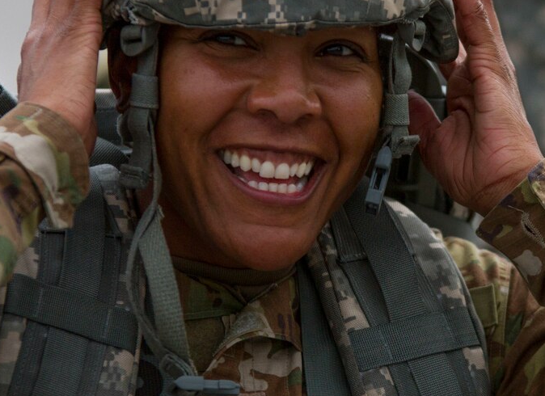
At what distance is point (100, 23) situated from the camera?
2.57 metres

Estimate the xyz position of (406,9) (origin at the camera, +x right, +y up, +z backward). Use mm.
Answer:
(271, 383, -2558)

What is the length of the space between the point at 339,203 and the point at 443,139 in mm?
340

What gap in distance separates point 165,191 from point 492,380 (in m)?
0.84

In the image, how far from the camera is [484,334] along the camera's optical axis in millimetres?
2831

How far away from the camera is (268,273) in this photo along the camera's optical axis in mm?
2772

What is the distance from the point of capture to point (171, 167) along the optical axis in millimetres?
2608

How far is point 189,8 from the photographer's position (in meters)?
2.44

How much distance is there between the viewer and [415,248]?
2858 millimetres

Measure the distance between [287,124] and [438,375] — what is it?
63 centimetres

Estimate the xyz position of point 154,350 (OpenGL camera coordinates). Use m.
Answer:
(-0.23, -0.29, -2.43)

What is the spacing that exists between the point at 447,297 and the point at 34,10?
3.54 feet

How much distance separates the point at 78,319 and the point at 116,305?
0.30 ft

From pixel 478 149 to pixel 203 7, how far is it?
73 cm

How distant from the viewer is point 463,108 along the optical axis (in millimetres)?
2932

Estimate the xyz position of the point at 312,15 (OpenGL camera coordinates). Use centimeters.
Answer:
(8, 35, -242)

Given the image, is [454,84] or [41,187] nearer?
[41,187]

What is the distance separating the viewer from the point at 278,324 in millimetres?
2712

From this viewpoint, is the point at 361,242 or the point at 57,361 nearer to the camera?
the point at 57,361

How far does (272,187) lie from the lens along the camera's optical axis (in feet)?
8.46

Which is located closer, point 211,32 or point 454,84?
point 211,32
